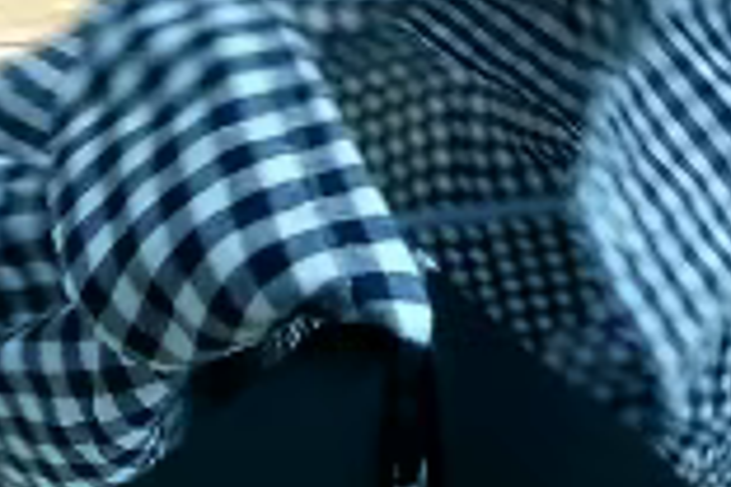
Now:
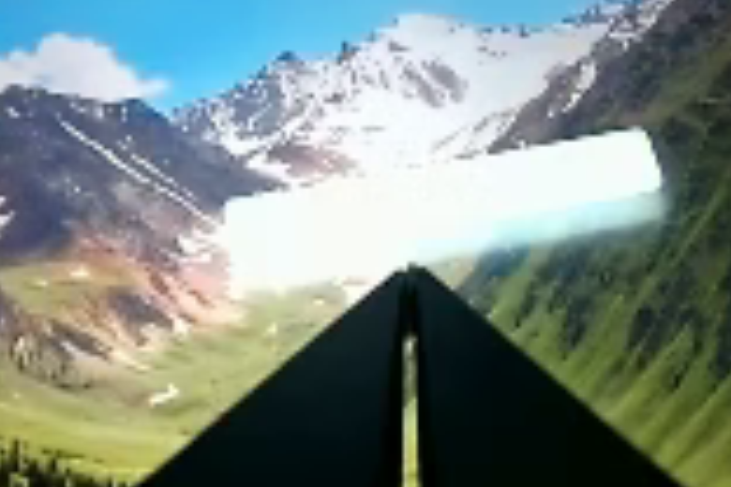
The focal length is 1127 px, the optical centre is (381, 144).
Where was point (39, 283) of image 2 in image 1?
out of view
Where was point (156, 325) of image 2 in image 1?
out of view
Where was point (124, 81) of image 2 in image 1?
out of view
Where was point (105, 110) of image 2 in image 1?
out of view
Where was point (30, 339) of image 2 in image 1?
out of view
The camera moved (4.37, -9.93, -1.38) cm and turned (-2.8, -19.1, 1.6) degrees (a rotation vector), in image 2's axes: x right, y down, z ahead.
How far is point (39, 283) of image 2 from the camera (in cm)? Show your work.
Same point in image 1: out of view, so can't triangulate
Depth: about 52.6 cm
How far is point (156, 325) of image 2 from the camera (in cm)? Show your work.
Same point in image 1: out of view, so can't triangulate
Depth: about 52.8 cm
